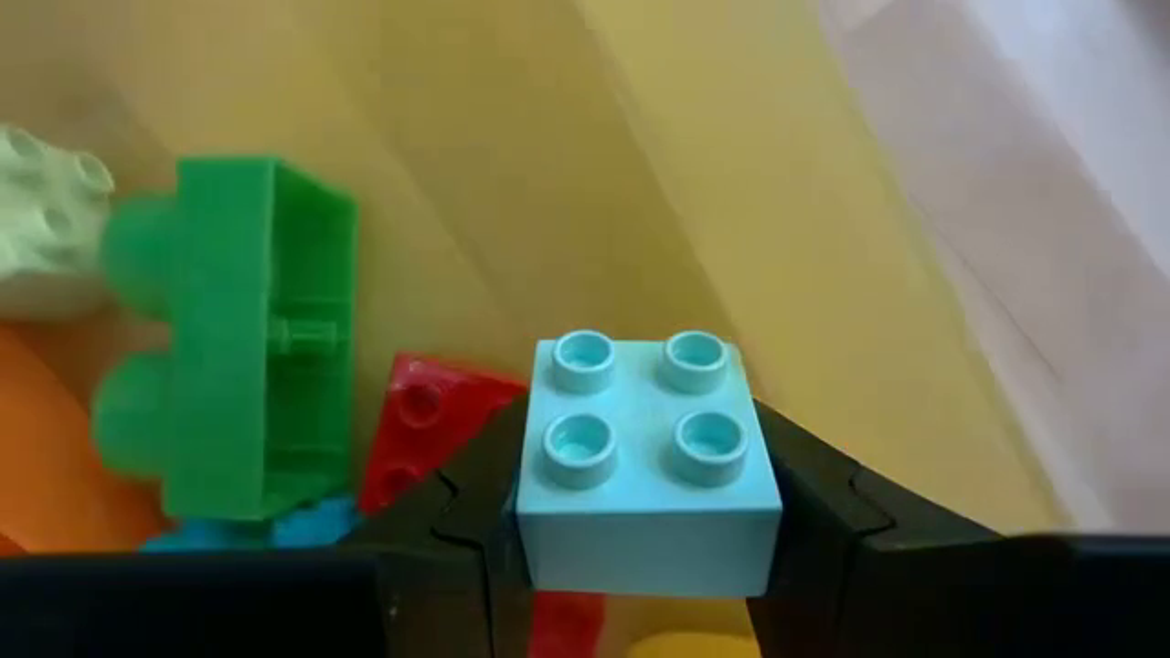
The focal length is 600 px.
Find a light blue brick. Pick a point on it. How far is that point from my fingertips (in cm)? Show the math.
Where the fingertips would meet: at (639, 429), depth: about 10.9 cm
Light blue brick: at (648, 518), depth: about 7.3 cm
Forward = object depth - fingertip depth = 7.3 - 10.9 = -3.6 cm
Right of the fingertips: about -0.2 cm
Down from the fingertips: about 0.5 cm
Distance = sqrt(forward^2 + right^2 + down^2) = sqrt((-3.6)^2 + (-0.2)^2 + 0.5^2) = 3.6 cm
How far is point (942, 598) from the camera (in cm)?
5.3
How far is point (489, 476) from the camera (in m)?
0.075
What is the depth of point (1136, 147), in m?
0.141
